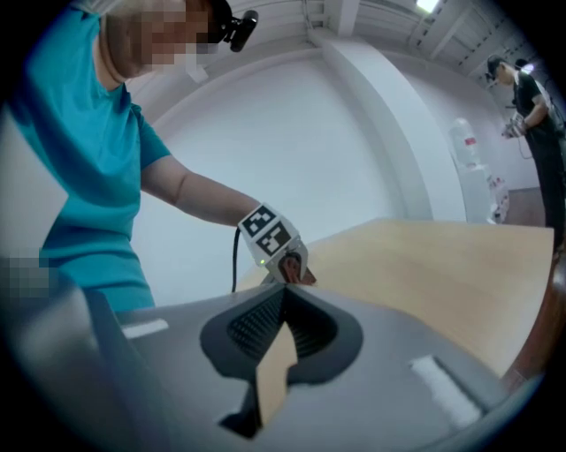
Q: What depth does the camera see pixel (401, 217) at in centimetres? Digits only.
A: 86.6
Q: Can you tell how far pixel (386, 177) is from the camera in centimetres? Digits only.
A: 86.2
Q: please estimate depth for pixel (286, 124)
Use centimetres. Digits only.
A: 91.9
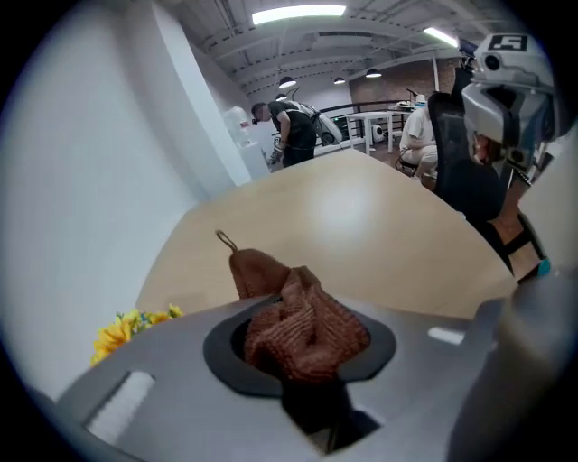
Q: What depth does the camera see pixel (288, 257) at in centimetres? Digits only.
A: 25.4
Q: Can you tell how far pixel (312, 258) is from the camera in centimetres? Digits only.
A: 23.5
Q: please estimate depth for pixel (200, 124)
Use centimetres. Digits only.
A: 64.3
